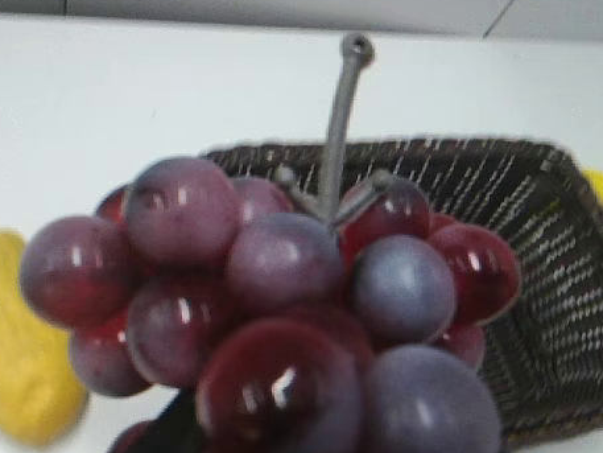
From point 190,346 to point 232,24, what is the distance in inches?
21.50

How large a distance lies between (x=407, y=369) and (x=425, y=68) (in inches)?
22.96

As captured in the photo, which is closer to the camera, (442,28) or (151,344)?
(151,344)

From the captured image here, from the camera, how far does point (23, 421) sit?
334 millimetres

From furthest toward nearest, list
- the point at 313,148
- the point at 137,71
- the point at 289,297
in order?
the point at 137,71
the point at 313,148
the point at 289,297

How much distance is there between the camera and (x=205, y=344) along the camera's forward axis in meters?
0.096

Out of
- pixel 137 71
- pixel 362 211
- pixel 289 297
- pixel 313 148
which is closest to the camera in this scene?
pixel 289 297

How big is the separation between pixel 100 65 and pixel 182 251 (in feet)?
1.335

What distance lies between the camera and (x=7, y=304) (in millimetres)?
346

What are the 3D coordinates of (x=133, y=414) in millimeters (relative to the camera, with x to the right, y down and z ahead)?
(-97, 109, 375)

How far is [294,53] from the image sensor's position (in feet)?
1.741

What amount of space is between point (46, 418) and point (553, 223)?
0.368 m

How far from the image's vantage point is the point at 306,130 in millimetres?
502

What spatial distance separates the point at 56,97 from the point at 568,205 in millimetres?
370

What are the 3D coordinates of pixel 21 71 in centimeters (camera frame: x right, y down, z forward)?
(-19.1, -10.5, 44.6)

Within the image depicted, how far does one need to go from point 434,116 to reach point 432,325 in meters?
0.525

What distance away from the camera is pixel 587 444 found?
471 millimetres

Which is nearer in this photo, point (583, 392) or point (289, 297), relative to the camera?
point (289, 297)

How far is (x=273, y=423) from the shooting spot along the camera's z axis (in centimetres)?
7.1

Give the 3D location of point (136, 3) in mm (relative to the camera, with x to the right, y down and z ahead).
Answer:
(-138, -187, 550)

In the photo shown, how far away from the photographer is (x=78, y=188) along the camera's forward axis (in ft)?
1.388

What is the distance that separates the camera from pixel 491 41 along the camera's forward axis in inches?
26.58
